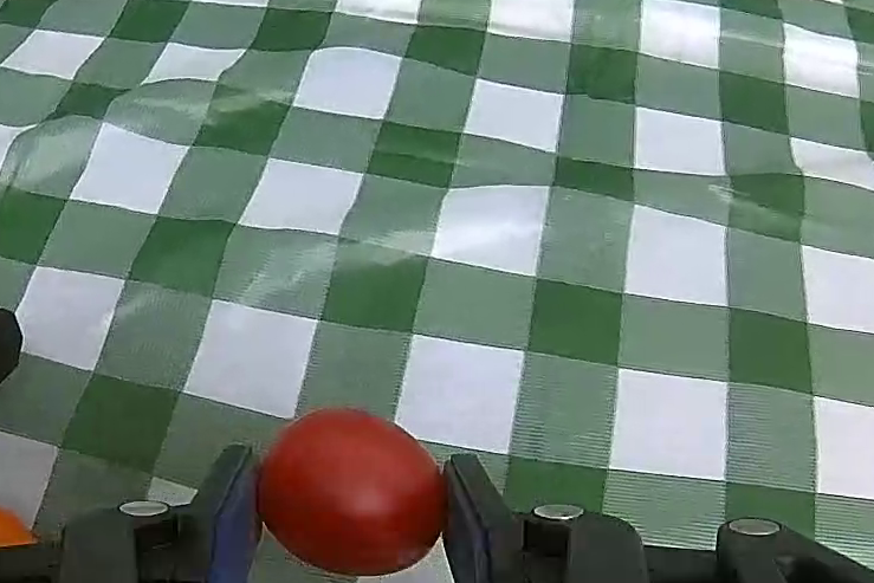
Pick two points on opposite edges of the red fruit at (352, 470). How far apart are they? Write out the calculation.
Real size ~ 2.7 cm
Opposite edges: (352, 409), (352, 576)
Size in the image = 576 - 409 = 167 px
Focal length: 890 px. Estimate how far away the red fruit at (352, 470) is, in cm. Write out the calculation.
Depth = focal length * real size / size in the image = 890 * 2.7 / 167 = 14.4 cm
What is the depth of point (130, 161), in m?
0.299
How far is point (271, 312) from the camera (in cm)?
26.4
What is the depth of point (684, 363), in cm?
24.7
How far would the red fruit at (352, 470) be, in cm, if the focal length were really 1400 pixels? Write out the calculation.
Depth = focal length * real size / size in the image = 1400 * 2.7 / 167 = 22.6 cm
